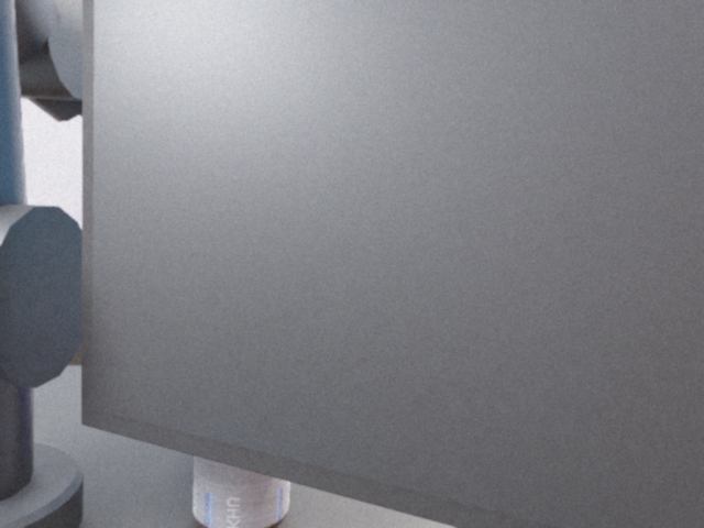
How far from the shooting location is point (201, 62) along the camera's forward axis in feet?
0.920

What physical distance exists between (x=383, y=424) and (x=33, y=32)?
0.425 meters

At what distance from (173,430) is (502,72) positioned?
0.771ft

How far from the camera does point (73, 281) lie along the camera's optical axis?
37.0 cm

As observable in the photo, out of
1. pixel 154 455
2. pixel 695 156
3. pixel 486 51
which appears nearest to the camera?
pixel 695 156

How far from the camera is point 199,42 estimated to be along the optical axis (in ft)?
0.919

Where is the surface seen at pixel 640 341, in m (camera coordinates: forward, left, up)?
(0.210, -0.104, -0.028)

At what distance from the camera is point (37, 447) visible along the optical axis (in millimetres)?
417

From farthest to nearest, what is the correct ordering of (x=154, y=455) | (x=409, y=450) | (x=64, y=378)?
1. (x=64, y=378)
2. (x=154, y=455)
3. (x=409, y=450)

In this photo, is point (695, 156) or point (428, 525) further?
point (428, 525)

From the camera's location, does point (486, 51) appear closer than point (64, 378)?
Yes

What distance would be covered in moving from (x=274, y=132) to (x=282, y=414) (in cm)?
13.1

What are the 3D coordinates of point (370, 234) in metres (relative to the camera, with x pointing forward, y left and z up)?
(0.251, -0.008, 0.013)

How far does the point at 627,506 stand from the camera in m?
0.216

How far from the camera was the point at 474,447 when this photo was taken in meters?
0.238

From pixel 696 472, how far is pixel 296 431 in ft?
0.533

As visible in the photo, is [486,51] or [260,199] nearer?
[486,51]

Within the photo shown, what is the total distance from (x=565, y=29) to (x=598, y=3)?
13mm

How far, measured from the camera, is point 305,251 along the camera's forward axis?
0.264 metres

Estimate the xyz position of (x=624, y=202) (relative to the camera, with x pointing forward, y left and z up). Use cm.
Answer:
(20.9, -9.8, 2.2)

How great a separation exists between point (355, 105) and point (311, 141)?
0.084 feet

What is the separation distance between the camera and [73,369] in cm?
72.0

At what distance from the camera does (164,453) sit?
0.496 m
